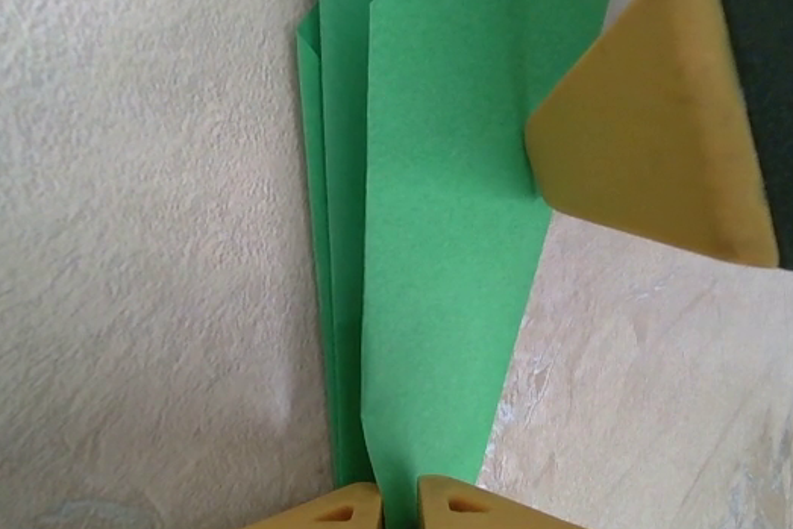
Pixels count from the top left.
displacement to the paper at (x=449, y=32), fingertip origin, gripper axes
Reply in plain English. The paper at (x=449, y=32) is 8 millimetres to the right, 67 millimetres up and 33 millimetres forward.
